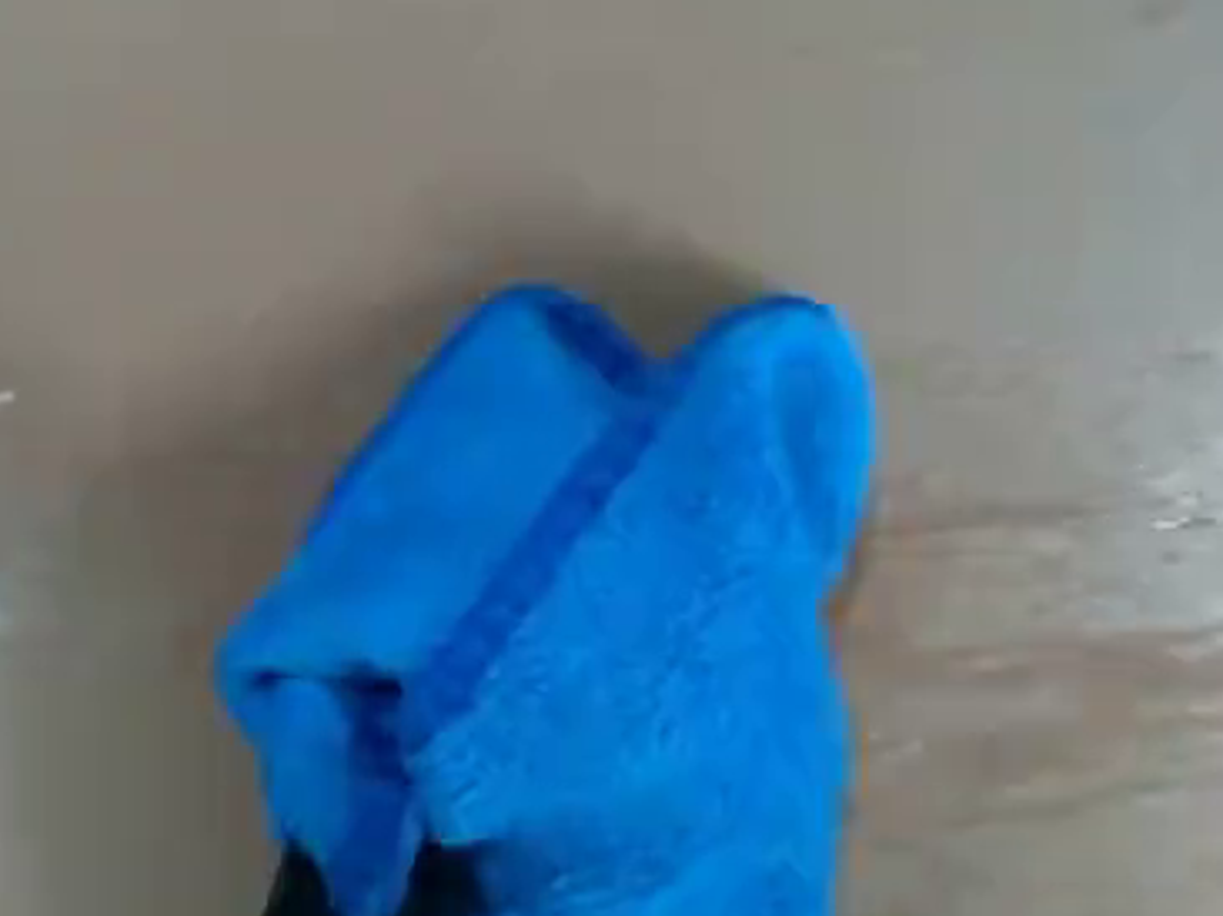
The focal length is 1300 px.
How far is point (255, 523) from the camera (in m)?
0.164
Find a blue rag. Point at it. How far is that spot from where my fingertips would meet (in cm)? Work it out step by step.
Where the fingertips would meet: at (378, 904), depth ≈ 15.6 cm
Blue rag: at (532, 650), depth ≈ 13.4 cm
Ahead = object depth - fingertip depth = 13.4 - 15.6 = -2.2 cm
Right of the fingertips ≈ 1.7 cm
Down from the fingertips ≈ -3.3 cm
Distance = √(ahead² + right² + down²) = √((-2.2)² + 1.7² + (-3.3)²) = 4.3 cm
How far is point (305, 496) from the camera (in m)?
0.163
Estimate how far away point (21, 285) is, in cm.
15.2
